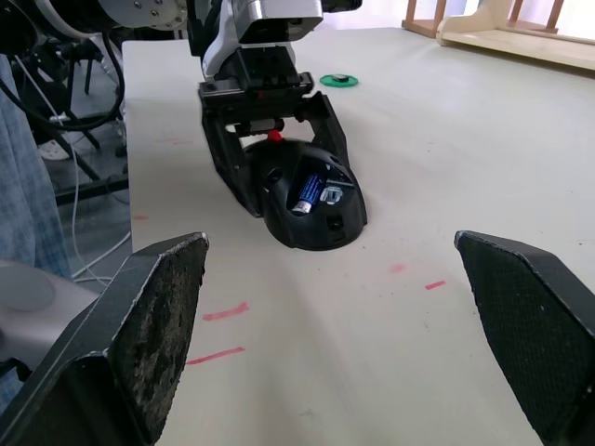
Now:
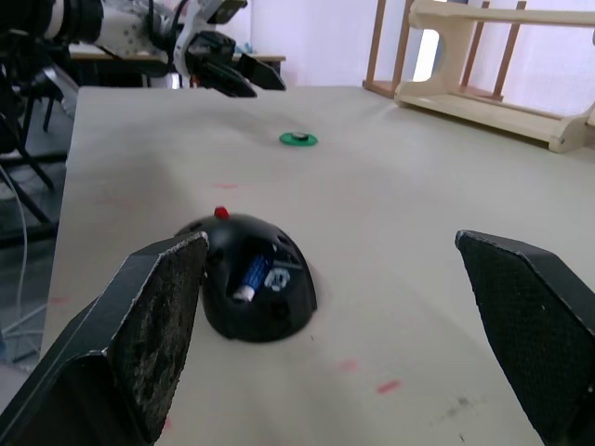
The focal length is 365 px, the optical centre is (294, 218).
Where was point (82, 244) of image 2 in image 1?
[151, 176]
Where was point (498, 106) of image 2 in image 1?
[552, 39]
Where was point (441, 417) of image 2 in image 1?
hidden
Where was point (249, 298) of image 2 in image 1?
[307, 212]
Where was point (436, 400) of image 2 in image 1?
hidden
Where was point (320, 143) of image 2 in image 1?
[361, 84]
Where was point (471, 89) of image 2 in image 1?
[522, 23]
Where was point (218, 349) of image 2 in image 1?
[281, 255]
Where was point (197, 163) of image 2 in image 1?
hidden
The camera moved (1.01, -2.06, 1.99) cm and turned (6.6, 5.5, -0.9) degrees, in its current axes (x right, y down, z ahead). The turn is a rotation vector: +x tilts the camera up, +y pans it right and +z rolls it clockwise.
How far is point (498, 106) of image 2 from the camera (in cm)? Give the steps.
Same point in image 1: (552, 39)
Lens distortion: too large to triangulate
Depth by eye: about 67.9 cm
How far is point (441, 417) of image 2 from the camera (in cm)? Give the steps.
Same point in image 1: hidden, so can't triangulate
Depth by eye: about 14.8 cm
